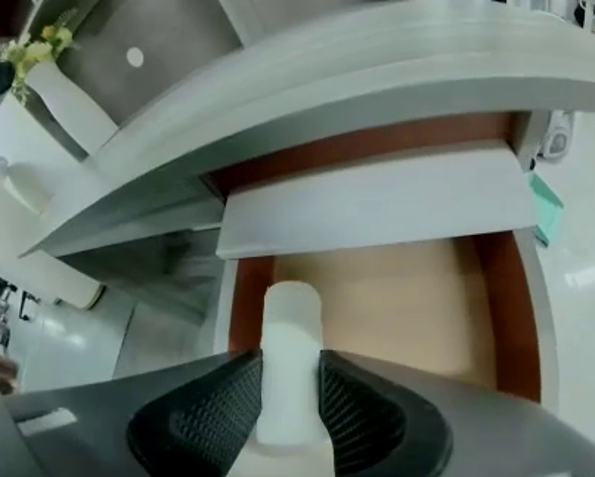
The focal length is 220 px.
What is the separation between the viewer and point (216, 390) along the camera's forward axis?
0.063 metres

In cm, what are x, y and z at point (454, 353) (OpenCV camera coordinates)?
(12.1, 8.7, 14.0)

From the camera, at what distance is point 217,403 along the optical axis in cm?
6.3

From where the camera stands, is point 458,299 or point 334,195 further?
point 458,299

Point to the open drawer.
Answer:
[523, 315]

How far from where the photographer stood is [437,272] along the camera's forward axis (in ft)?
0.568

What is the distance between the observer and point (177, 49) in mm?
325

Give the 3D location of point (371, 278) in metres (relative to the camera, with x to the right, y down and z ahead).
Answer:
(0.066, 0.035, 0.191)

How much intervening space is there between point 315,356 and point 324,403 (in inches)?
0.94

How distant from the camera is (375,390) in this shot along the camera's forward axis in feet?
0.197

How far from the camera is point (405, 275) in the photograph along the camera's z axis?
0.182m

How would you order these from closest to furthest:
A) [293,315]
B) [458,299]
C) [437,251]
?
[293,315] → [458,299] → [437,251]

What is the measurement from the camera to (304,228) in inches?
4.65

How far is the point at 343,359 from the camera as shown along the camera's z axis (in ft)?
0.292

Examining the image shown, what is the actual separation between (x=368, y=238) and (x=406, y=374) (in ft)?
0.199

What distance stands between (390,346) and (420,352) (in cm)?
2.4

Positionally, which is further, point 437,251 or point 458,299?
point 437,251

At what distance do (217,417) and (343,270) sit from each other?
0.525 feet
